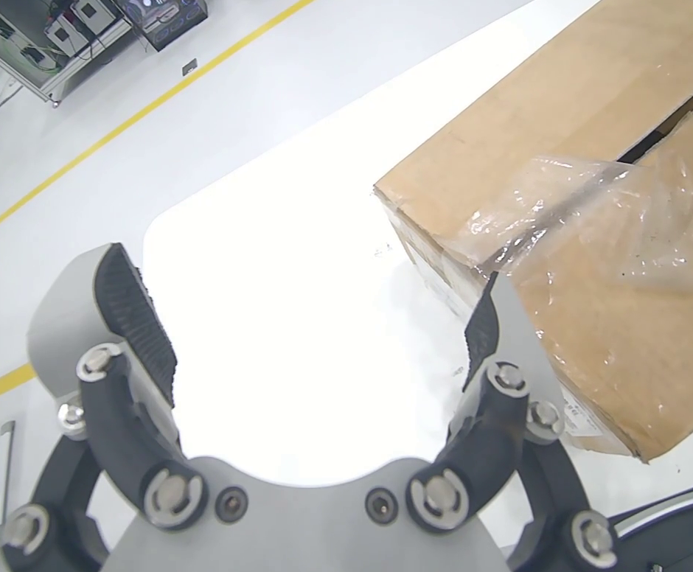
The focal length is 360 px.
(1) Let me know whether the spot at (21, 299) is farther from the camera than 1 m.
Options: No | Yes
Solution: Yes
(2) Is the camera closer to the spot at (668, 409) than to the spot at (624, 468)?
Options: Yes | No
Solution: Yes
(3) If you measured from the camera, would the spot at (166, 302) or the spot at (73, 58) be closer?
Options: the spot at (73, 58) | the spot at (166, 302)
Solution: the spot at (166, 302)
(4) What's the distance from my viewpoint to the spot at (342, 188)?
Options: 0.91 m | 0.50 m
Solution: 0.50 m
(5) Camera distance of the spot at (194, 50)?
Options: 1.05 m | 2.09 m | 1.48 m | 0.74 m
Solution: 2.09 m
